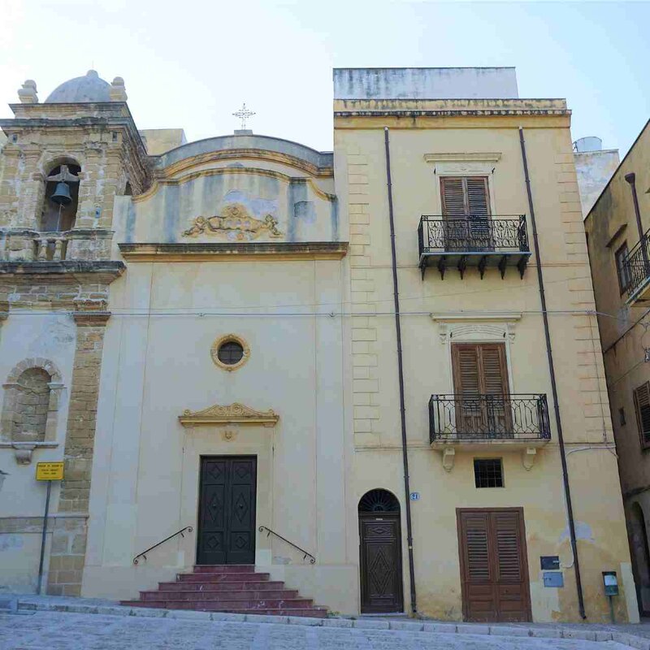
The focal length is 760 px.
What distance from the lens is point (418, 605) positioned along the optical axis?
648 inches

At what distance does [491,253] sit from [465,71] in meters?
6.89

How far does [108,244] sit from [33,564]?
25.6 feet

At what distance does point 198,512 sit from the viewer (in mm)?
17438

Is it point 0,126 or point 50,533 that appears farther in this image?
point 0,126

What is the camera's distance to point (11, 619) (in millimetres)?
12945

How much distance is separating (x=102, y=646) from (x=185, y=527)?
593cm

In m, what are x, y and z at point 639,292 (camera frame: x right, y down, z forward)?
(7.09, -0.74, 17.19)

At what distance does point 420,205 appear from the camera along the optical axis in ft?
65.0

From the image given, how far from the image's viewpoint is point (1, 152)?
20.7m

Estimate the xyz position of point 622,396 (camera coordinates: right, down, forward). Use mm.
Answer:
(7874, 1901, 20188)

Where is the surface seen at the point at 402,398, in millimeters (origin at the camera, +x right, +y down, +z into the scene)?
(1831, 1735, 18016)

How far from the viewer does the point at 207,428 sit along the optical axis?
18.0 m

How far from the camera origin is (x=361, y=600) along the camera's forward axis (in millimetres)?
16703

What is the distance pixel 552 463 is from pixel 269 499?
654 cm

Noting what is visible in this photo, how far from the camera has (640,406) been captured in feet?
62.6

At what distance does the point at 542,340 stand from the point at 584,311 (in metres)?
1.31

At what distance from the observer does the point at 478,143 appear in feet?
67.0

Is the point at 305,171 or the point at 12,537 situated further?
the point at 305,171

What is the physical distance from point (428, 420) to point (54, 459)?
870cm
